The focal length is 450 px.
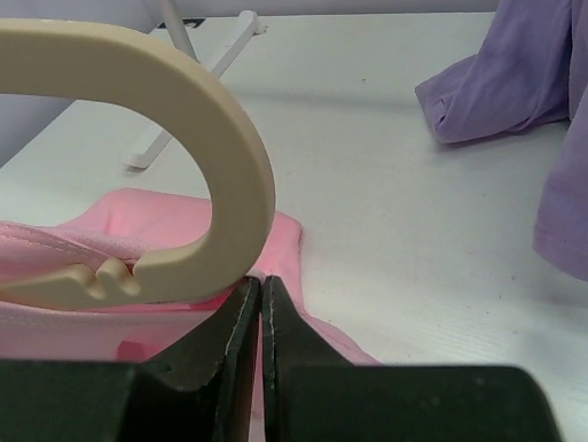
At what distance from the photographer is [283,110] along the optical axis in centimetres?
59.7

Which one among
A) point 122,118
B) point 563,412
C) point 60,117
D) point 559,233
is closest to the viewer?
point 559,233

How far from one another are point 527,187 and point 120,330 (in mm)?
381

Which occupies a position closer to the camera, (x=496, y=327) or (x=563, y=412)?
(x=563, y=412)

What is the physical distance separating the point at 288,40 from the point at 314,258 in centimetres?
43.7

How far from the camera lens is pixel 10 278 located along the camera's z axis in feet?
0.498

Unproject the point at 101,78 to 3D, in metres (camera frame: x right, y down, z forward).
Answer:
(-0.044, -0.032, 0.101)

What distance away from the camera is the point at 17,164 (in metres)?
0.692

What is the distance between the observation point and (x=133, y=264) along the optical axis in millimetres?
144

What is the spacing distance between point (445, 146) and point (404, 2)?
12.82 inches

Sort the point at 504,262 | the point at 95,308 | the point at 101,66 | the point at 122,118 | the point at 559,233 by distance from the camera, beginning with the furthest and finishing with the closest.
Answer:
the point at 122,118 → the point at 504,262 → the point at 559,233 → the point at 95,308 → the point at 101,66

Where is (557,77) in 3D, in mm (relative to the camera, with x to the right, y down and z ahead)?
(243, -132, 422)

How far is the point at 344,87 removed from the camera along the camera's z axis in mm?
596

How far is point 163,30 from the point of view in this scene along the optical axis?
890mm

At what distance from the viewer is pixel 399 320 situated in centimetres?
36.1

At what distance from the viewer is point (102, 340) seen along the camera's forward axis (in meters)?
0.168

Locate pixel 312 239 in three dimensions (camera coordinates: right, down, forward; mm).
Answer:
(18, 18, 440)

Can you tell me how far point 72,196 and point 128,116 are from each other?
170mm

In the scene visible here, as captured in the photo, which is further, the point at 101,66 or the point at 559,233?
the point at 559,233

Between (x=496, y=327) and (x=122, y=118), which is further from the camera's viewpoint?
(x=122, y=118)

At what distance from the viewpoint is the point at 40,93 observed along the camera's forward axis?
0.347 ft

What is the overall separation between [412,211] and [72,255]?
0.341 metres

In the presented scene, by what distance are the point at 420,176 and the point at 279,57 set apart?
1.125 feet
